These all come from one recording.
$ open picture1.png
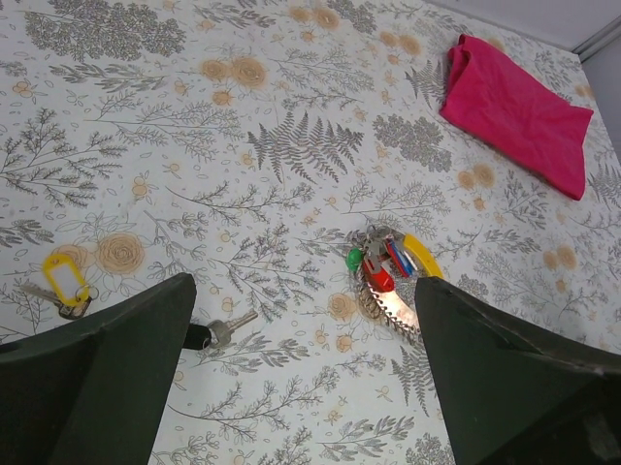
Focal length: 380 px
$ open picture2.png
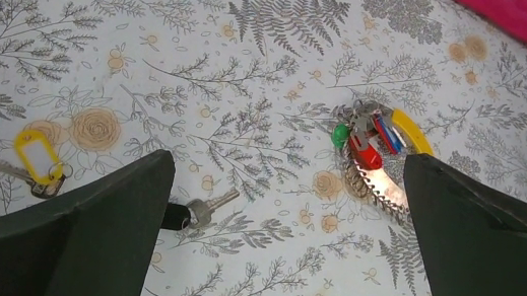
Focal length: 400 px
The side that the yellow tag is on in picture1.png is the left.
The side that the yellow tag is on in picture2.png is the left.
